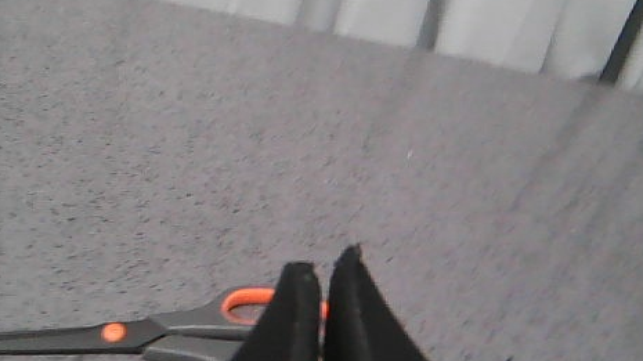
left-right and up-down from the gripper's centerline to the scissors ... 6 cm to the left, 15 cm down
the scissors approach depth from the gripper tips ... 18 cm
